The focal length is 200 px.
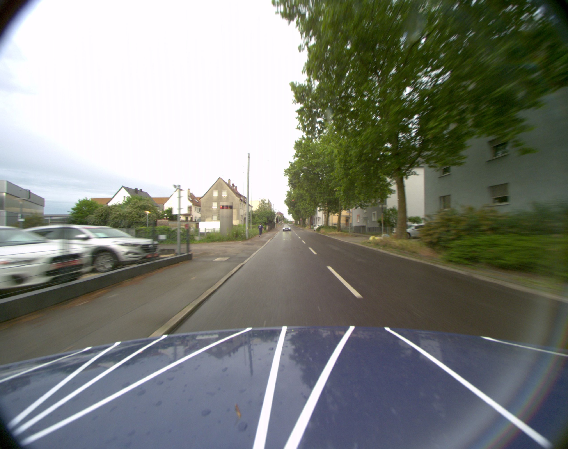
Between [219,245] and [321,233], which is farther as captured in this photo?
[321,233]

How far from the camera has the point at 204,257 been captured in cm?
1033

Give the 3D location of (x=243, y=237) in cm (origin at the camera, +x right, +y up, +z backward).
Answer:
(-406, -110, -1954)

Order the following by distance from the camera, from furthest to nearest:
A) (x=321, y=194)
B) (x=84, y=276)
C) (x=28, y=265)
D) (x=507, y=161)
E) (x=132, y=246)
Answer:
(x=321, y=194)
(x=507, y=161)
(x=132, y=246)
(x=84, y=276)
(x=28, y=265)

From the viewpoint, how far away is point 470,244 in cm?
630

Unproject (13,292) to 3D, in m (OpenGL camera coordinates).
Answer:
(-5.00, -1.20, -3.68)

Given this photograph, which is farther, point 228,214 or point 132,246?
point 228,214

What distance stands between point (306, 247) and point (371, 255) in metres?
4.95

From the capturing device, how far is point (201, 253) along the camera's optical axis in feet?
39.1

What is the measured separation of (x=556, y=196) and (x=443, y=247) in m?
6.74

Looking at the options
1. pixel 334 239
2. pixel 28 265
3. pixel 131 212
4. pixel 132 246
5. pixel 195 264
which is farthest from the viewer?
pixel 131 212

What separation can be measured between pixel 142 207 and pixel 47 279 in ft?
146

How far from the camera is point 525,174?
9734 mm

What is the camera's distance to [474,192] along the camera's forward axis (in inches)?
488

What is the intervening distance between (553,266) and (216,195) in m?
47.5

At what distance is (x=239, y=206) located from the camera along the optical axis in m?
45.8

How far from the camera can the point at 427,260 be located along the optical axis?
759cm

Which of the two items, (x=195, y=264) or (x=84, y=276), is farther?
(x=195, y=264)

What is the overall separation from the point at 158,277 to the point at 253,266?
3387mm

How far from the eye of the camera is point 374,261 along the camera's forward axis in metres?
8.79

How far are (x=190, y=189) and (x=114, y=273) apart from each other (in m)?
59.4

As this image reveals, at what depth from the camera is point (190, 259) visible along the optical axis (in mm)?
8705

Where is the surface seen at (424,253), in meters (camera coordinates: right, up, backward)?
(5.62, -1.06, -8.06)
